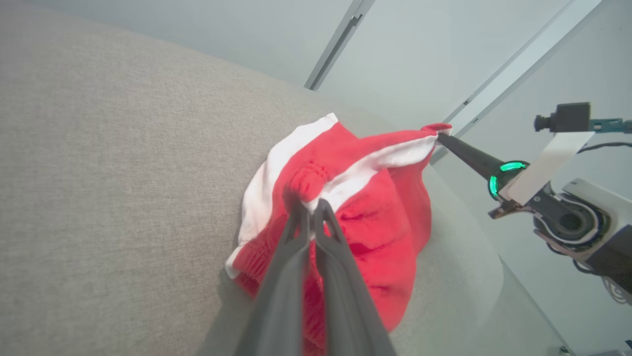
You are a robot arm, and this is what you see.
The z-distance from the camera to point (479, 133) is 1.245 m.
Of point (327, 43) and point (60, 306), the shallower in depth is point (60, 306).
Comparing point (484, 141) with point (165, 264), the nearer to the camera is point (165, 264).
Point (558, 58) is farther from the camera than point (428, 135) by 0.730 m.
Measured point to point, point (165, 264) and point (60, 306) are 0.045 m apart.
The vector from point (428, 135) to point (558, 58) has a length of 1.305 m.
